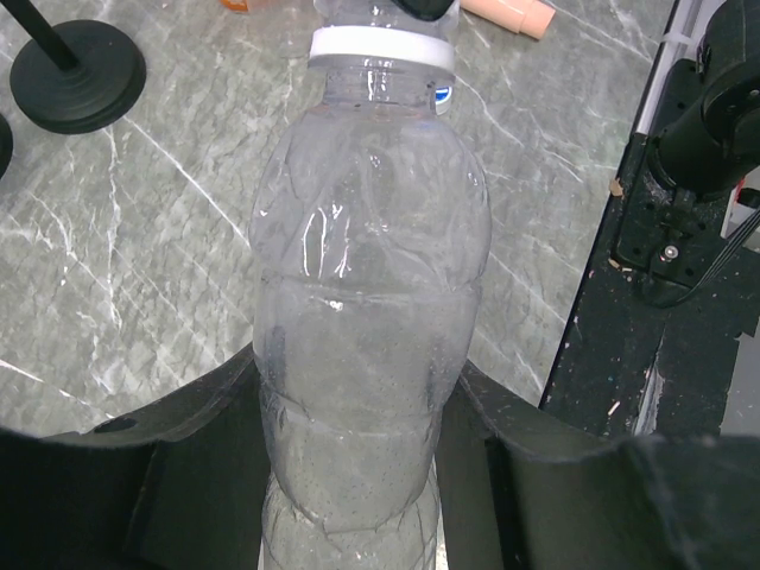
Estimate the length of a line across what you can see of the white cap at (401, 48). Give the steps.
Real size ≈ 2.9 cm
Endpoints: (312, 40), (454, 54)
Apparent size = √((454 − 312)² + (54 − 40)²) = 143 px
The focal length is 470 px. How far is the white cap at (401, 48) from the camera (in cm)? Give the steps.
Distance from the camera = focal length × real size / apparent size = 470 × 2.9 / 143 = 9.5 cm
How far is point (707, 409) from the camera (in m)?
0.318
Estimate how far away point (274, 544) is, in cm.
10.5
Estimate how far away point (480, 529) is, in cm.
7.2
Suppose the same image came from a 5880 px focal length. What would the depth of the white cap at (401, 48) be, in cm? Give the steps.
Distance from the camera = focal length × real size / apparent size = 5880 × 2.9 / 143 = 119.2 cm
